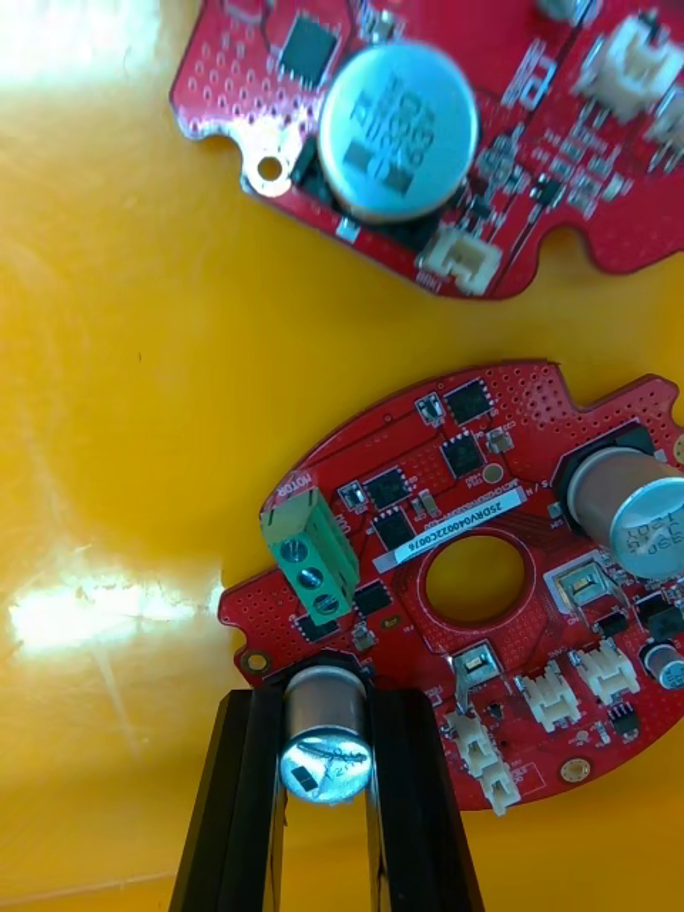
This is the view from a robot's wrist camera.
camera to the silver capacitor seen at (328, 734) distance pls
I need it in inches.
It's roughly 3.5 in from the lens.
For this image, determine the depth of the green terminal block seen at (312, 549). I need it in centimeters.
8.6 cm, roughly.
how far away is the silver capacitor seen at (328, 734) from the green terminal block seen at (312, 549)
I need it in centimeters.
It's about 3.1 cm.
